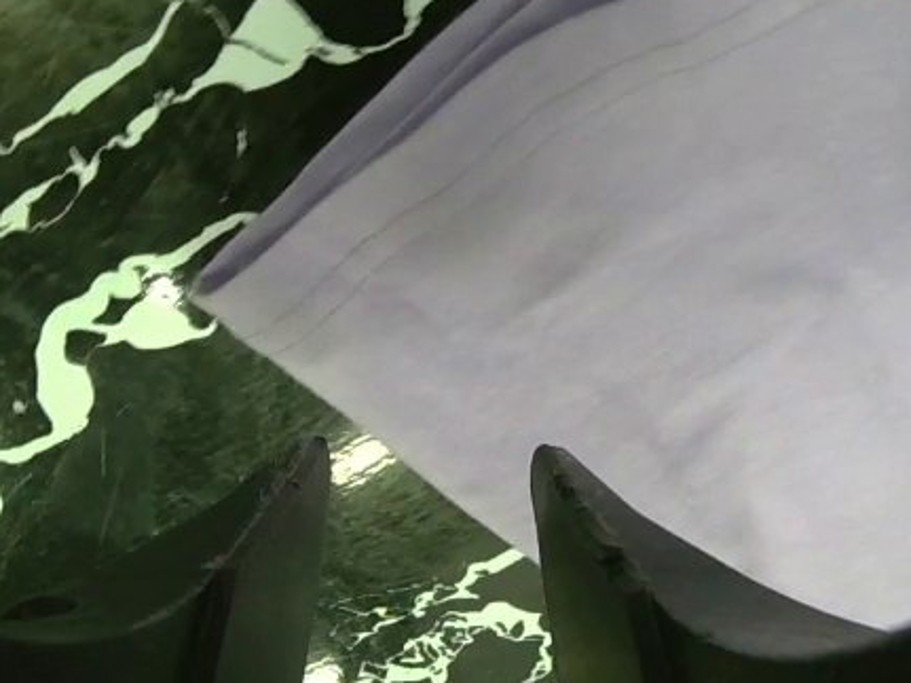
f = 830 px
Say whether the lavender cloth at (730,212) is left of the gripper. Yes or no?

no

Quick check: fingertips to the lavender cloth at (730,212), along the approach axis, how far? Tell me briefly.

Around 5.1 cm to go.

